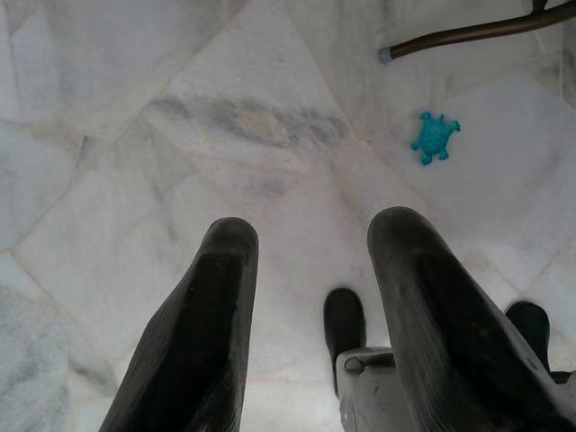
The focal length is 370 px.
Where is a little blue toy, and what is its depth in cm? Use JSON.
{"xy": [436, 132], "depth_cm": 62.9}
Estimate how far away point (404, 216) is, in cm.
9.6
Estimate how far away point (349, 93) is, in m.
0.660
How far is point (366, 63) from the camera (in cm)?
66.1
